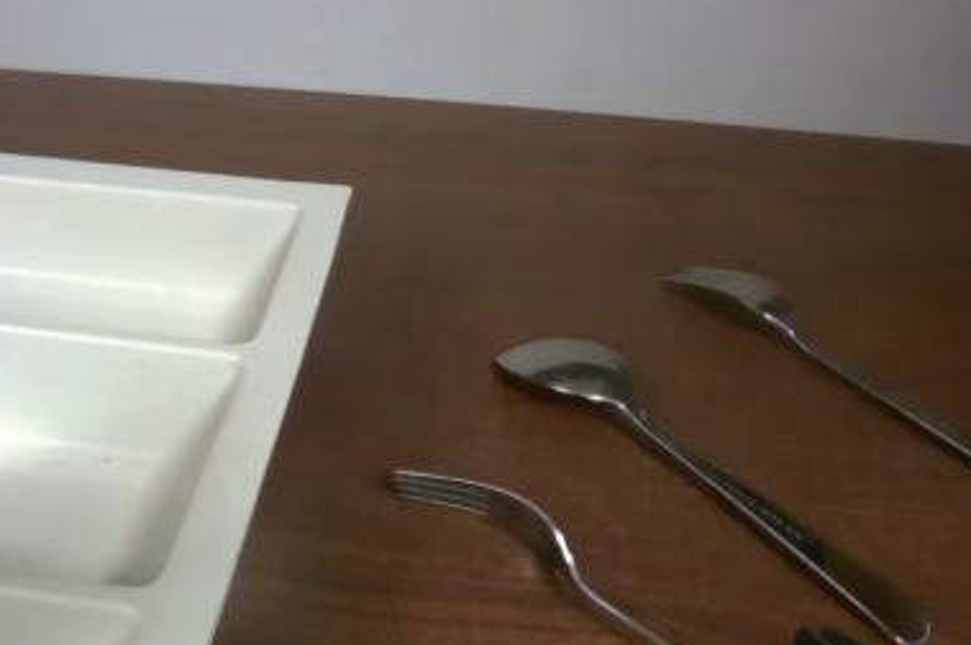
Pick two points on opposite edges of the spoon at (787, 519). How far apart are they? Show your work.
Physical size ≈ 17.7 cm
Opposite edges: (531, 344), (926, 614)
Size in pixels = √((926 - 531)² + (614 - 344)²) = 478 px
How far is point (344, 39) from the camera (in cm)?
57.0
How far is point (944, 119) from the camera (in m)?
0.56
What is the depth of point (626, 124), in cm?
57.5
